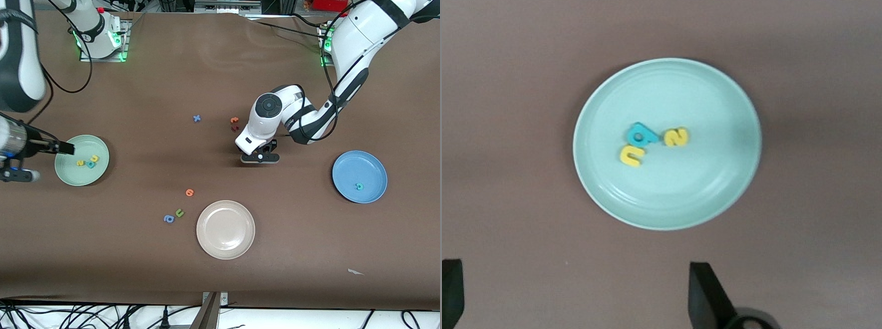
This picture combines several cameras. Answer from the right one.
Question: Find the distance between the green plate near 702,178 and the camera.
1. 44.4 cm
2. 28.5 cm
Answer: 1

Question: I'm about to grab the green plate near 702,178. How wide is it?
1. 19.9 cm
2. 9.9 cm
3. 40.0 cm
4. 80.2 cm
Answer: 1

